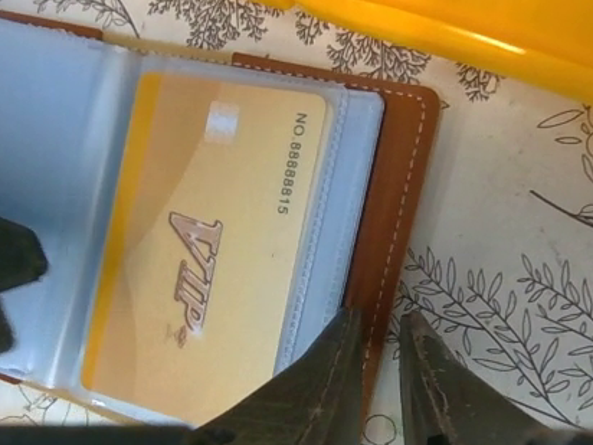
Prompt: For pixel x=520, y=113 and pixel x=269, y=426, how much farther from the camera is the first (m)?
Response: Pixel x=520, y=113 is 0.066 metres farther back.

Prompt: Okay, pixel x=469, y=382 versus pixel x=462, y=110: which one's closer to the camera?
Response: Pixel x=469, y=382 is closer to the camera.

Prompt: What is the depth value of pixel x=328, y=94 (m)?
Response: Estimated at 0.152 metres.

